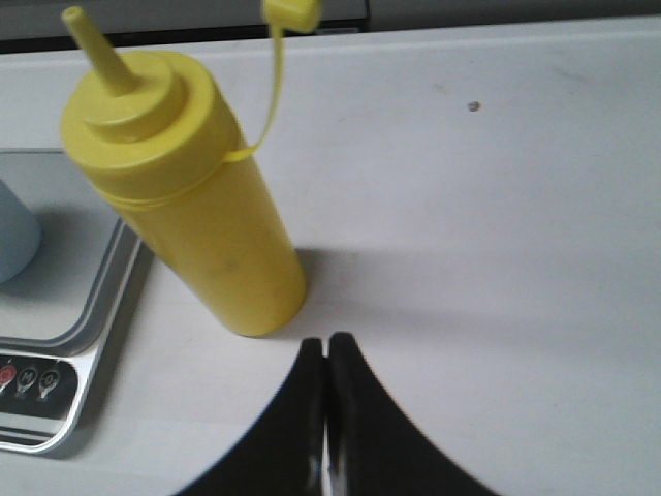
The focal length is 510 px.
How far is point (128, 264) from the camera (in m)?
0.326
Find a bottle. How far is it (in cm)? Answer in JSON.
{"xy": [150, 129], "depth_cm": 17.3}
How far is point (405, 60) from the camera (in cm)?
41.7
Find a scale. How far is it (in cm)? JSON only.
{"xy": [58, 307], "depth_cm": 29.9}
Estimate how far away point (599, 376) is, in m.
0.267
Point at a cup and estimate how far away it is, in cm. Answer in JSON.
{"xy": [19, 226], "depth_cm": 30.2}
